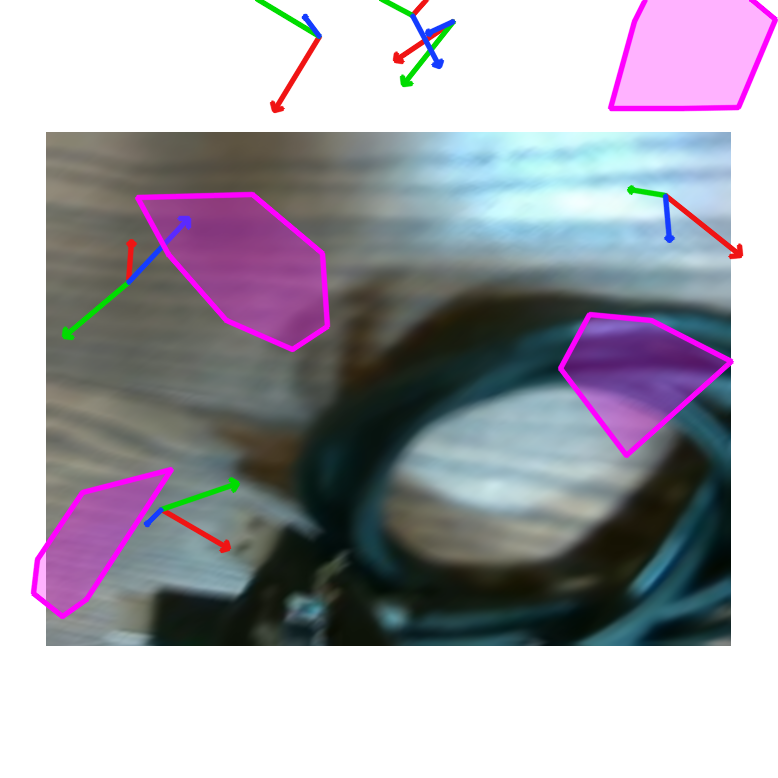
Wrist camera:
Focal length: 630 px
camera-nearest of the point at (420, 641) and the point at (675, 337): the point at (675, 337)
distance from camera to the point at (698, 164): 132 mm
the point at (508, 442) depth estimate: 150 mm
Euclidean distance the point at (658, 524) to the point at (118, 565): 134 mm
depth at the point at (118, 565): 157 mm
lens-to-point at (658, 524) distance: 159 mm
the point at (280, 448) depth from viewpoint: 148 mm
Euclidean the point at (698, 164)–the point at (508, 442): 69 mm
